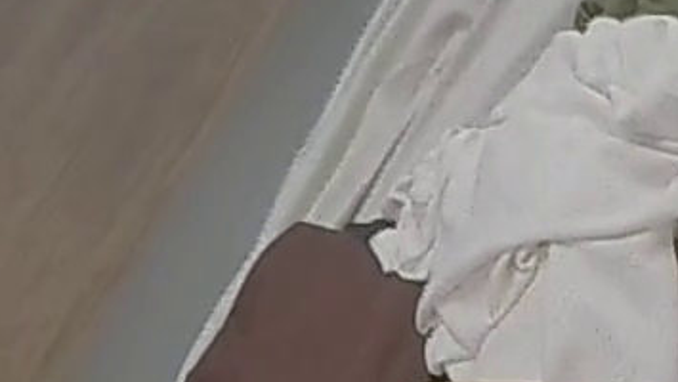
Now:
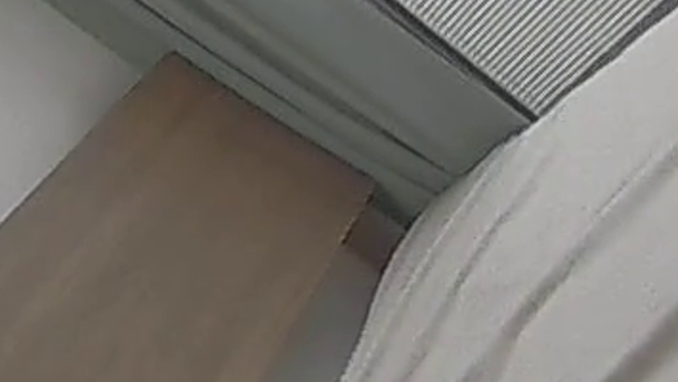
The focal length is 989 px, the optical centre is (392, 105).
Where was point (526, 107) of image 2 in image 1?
out of view
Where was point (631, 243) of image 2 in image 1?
out of view
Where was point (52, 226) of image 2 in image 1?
out of view
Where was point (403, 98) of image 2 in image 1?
out of view
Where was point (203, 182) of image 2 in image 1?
out of view
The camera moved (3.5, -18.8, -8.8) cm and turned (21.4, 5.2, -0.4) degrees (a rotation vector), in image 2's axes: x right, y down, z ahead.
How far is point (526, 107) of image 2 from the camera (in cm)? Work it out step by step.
Match in image 1: out of view, so can't triangulate
Depth by eye ≈ 148.4 cm
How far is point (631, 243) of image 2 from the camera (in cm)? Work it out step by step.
Match in image 1: out of view, so can't triangulate
Depth by eye ≈ 81.6 cm
